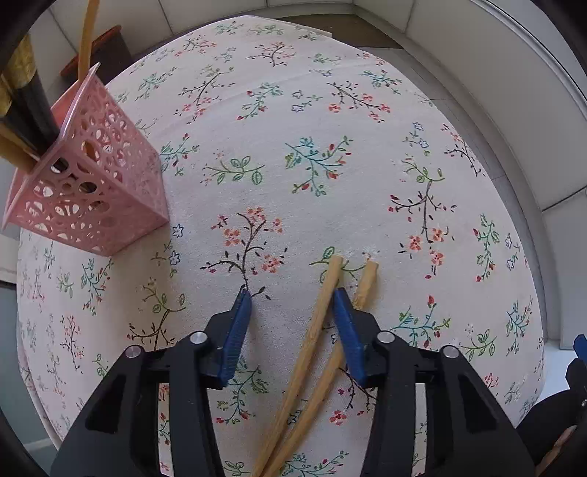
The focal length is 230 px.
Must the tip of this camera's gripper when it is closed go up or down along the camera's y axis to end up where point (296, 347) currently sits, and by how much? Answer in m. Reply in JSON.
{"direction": "down", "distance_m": 0.026}

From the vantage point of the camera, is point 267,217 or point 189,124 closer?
point 267,217

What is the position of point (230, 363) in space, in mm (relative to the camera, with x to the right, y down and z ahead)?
(-24, 47, 74)

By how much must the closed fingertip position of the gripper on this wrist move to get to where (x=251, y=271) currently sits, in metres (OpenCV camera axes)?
(-0.025, -0.017, -0.001)

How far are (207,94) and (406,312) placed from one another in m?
0.24

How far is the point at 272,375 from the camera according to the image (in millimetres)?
114

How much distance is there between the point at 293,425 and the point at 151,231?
16.0 cm

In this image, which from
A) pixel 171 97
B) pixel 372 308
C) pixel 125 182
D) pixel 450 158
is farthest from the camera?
pixel 171 97

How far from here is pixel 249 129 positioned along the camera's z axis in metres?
0.15

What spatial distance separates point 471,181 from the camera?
0.456 feet

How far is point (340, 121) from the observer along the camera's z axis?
0.15m

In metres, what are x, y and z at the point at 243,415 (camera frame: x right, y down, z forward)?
(-0.031, 0.109, 0.107)

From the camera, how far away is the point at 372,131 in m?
0.15

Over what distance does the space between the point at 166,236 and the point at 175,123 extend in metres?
0.10

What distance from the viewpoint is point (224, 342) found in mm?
76

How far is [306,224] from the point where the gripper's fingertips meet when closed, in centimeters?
4.5

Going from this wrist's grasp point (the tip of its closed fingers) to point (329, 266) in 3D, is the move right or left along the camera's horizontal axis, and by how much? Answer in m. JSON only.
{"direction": "right", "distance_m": 0.020}

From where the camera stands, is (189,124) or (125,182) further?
(189,124)

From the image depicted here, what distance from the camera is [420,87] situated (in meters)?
0.51

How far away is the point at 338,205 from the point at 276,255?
0.05 m

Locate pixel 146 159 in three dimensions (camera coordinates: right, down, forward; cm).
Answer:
(-10.3, -5.6, 12.6)

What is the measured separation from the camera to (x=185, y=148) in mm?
153

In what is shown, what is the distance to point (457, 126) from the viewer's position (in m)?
0.47

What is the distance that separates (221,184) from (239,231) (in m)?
0.04

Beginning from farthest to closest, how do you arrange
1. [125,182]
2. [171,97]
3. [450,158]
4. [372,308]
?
[171,97]
[450,158]
[372,308]
[125,182]

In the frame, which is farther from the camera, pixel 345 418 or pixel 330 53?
pixel 330 53

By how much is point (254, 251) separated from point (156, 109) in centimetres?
18.1
